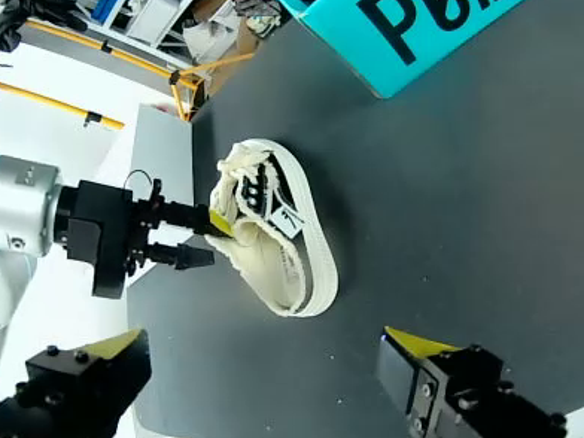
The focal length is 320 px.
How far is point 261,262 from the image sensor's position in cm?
35.7

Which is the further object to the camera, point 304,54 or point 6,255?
point 304,54

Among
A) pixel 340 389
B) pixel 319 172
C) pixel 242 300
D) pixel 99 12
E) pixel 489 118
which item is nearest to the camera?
pixel 489 118

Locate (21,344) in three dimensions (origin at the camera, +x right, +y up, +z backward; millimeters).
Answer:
(-1283, -606, -991)

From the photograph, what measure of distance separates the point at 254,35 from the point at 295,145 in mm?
1786

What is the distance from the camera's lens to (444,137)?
11.14 inches

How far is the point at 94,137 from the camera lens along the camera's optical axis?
1791 millimetres

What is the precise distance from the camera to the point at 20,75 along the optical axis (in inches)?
55.81

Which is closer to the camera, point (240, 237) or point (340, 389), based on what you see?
point (340, 389)

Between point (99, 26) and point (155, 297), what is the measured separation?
219.8 centimetres

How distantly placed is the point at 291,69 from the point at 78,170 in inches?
69.02

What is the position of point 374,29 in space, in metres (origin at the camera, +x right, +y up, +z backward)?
(0.082, 0.181, -0.253)

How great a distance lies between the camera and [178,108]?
2.08 meters

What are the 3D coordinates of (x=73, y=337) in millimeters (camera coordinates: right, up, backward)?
(-1093, -601, -1223)

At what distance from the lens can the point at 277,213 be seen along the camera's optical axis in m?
0.36

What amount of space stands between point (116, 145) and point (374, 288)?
668 millimetres

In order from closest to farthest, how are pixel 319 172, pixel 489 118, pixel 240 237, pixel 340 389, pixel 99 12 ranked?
pixel 489 118 < pixel 340 389 < pixel 240 237 < pixel 319 172 < pixel 99 12

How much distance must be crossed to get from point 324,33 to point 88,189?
10.72 inches

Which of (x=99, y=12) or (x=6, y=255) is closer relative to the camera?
(x=6, y=255)

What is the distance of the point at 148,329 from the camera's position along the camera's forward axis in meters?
0.63

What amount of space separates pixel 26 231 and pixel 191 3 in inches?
103.58

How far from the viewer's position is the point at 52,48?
4.746ft

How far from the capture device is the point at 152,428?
1.817ft
